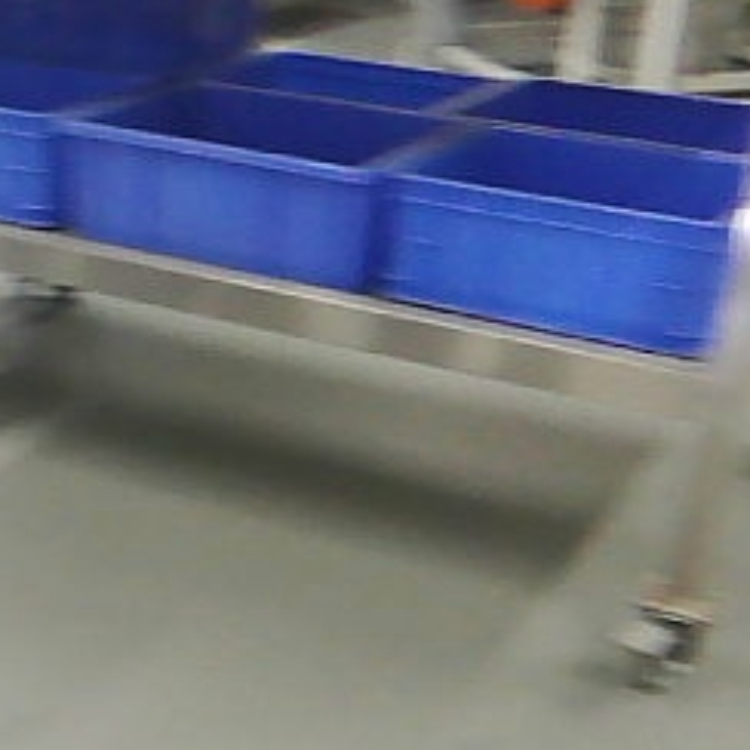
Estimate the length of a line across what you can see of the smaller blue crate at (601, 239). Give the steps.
Physical span ≈ 41.4 cm
Endpoints: (394, 205), (731, 261)
Span in the image = √((731 − 394)² + (261 − 205)²) = 342 px
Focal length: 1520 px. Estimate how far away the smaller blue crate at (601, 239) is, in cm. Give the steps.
Depth = focal length × physical span / span in the image = 1520 × 41.4 / 342 = 184.0 cm
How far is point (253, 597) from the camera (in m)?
2.03
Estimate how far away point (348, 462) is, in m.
2.42
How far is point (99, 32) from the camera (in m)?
2.45
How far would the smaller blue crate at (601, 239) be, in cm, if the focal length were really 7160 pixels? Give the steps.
Depth = focal length × physical span / span in the image = 7160 × 41.4 / 342 = 866.7 cm
